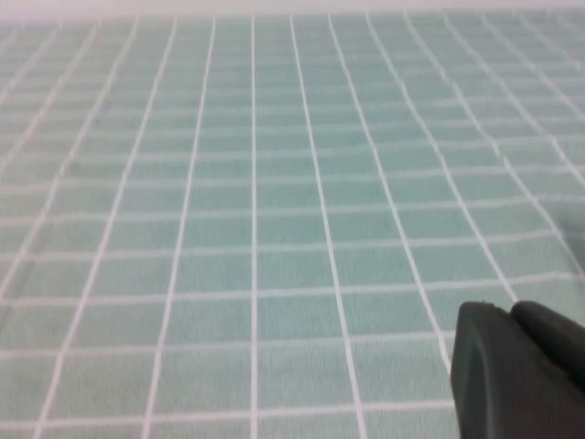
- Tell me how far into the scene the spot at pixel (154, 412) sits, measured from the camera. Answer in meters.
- 0.270 m.
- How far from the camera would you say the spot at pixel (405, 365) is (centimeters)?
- 28.6 cm.
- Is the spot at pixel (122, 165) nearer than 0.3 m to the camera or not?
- No.
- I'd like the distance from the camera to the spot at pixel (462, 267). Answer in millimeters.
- 341 mm.
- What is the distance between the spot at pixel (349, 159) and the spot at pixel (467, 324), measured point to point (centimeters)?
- 35.3 cm.
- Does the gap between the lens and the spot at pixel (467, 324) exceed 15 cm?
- No.
